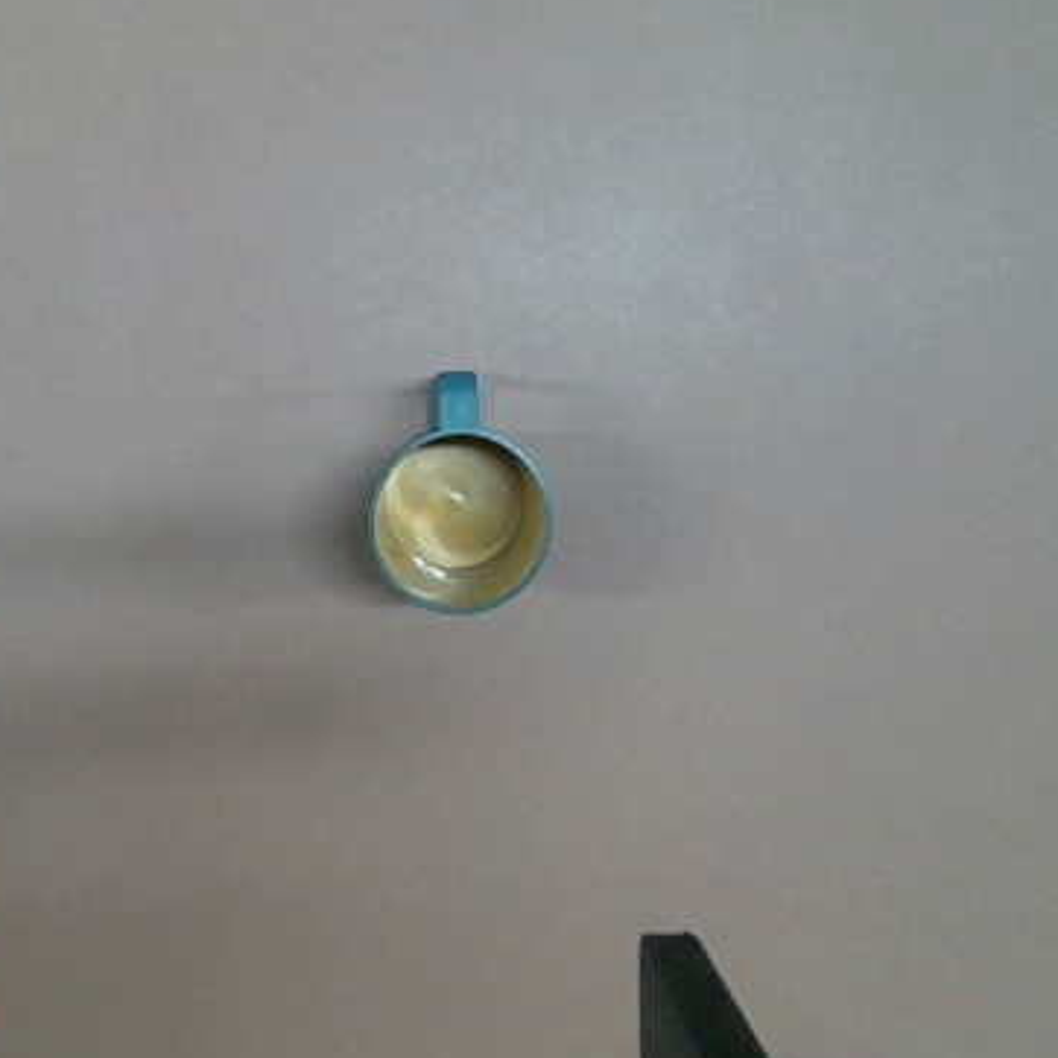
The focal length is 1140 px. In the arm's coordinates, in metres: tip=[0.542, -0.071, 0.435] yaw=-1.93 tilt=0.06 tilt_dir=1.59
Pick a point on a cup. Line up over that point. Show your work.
Cup: pixel (460, 521)
Where the gripper would land: (406, 544)
Error right in the picture ≈ 0.028 m
Error up in the picture ≈ 0.011 m
Picture right, in the arm's axes = (cos(yaw), sin(yaw)) = (cos(-1.93), sin(-1.93)) = (-0.352, -0.936)
Picture up, in the arm's axes = (-sin(yaw), cos(yaw)) = (0.936, -0.352)
Move = error right × picture right + error up × picture up = 0.028 × (-0.352, -0.936) + 0.011 × (0.936, -0.352) = (0.000, -0.030) m
New position = tip + move = (0.542, -0.071) + (0.000, -0.030) = (0.542, -0.101) m
Distance to move = √(0.000² + (-0.030)²) = 0.030 m
Lined up before the move (within 0.02 m)? 0.030 ≥ 0.02, so no
